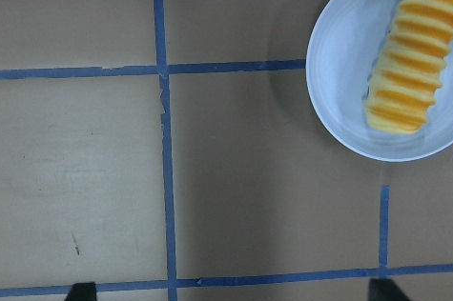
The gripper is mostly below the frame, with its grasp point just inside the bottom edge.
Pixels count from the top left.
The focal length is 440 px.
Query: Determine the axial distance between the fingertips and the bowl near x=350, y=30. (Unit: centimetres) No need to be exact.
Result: 32
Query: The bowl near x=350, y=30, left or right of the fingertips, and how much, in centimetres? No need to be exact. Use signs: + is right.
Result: 15
